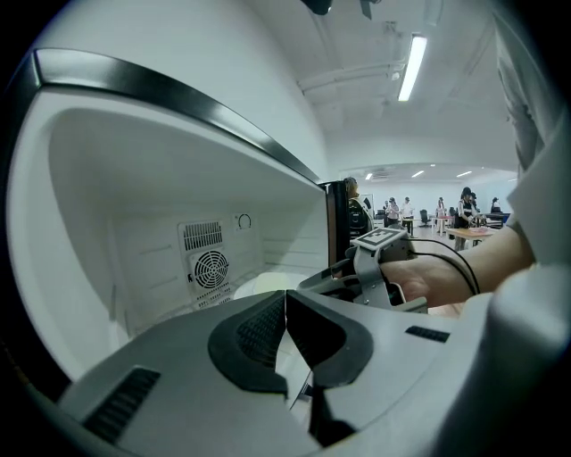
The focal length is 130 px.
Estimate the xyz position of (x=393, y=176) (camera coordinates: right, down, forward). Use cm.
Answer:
(330.7, -157.3, 330.6)

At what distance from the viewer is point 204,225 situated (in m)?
0.255

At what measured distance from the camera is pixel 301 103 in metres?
1.195

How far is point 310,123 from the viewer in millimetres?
1471

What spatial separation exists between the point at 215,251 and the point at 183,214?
10.0 centimetres

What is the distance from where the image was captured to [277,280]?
0.797 feet

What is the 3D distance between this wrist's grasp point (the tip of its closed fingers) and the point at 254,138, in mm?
125

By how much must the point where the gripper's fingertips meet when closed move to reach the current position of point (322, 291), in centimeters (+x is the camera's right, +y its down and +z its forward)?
(4.8, 4.1, 7.6)

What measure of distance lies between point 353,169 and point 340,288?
3062mm

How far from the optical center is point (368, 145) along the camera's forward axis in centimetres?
226.2

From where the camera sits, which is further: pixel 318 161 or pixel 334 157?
pixel 334 157

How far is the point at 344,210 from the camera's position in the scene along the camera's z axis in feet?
1.040

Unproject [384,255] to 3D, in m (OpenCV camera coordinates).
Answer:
(0.137, 0.038, 0.160)

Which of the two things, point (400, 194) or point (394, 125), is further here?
point (400, 194)

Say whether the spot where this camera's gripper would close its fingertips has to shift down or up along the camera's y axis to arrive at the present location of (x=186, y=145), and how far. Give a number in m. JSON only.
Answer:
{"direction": "up", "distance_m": 0.099}

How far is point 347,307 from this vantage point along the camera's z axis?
0.224 ft

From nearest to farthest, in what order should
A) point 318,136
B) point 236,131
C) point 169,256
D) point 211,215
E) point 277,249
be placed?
point 236,131
point 169,256
point 211,215
point 277,249
point 318,136

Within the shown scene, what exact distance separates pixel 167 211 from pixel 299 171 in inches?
8.91

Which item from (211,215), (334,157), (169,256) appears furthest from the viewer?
(334,157)

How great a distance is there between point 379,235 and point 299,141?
1181 millimetres

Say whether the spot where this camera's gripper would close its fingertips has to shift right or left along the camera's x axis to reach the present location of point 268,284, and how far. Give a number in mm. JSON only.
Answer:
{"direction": "left", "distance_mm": 39}

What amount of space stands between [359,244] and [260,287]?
18.6 cm

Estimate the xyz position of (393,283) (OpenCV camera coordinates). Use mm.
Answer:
(125, 64, 124)

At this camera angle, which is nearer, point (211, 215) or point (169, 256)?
point (169, 256)

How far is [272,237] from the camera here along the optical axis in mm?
381

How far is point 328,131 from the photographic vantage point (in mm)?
2520

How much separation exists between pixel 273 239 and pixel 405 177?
15.950ft
